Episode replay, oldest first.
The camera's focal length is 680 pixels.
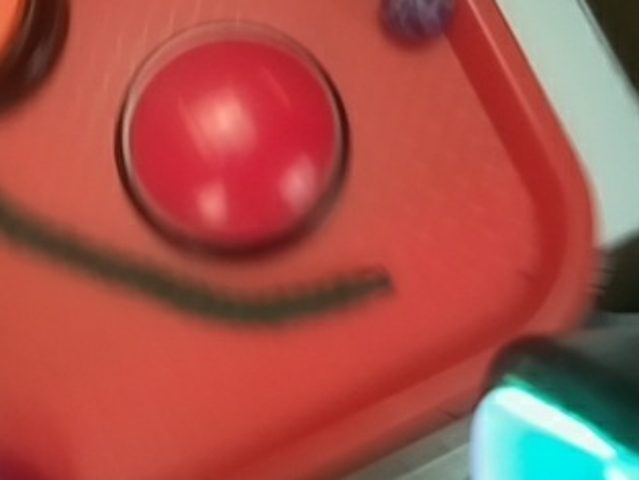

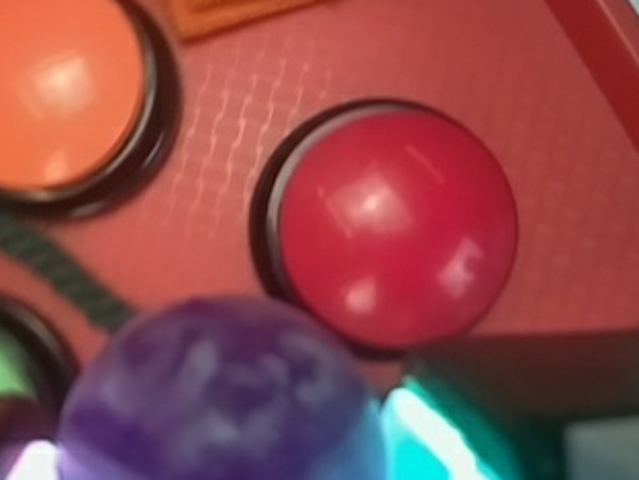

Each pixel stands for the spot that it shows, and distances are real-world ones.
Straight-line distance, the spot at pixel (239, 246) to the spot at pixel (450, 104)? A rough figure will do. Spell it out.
ninety-one millimetres

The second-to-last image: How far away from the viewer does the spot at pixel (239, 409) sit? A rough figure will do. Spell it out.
two hundred sixty-two millimetres

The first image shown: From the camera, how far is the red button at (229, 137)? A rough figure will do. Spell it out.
two hundred thirty-one millimetres

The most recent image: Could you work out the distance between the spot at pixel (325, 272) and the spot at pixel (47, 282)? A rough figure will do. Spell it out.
one hundred three millimetres

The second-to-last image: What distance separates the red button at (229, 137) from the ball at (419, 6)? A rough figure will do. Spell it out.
eighty-three millimetres

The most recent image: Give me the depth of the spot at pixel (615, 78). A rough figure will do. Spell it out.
two hundred forty-four millimetres

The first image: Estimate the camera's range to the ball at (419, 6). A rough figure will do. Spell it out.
two hundred forty-three millimetres

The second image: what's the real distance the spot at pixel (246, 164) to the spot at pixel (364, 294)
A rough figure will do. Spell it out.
sixty-six millimetres

